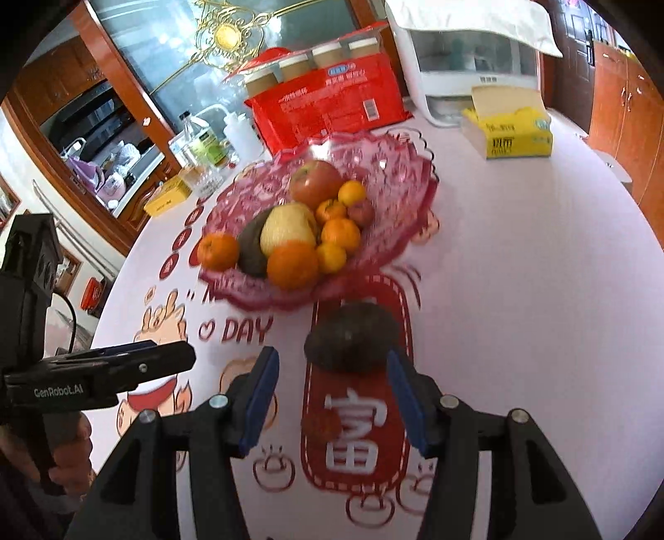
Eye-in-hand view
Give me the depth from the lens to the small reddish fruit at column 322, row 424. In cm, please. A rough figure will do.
19 centimetres.

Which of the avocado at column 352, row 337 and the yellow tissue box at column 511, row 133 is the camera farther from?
The yellow tissue box.

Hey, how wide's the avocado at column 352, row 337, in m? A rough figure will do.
0.07 metres.

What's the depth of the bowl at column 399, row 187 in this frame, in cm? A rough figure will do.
26 centimetres.

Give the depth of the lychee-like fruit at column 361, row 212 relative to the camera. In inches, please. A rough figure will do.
10 inches.

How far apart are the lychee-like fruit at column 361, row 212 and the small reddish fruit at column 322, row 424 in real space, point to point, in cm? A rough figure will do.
21 centimetres.

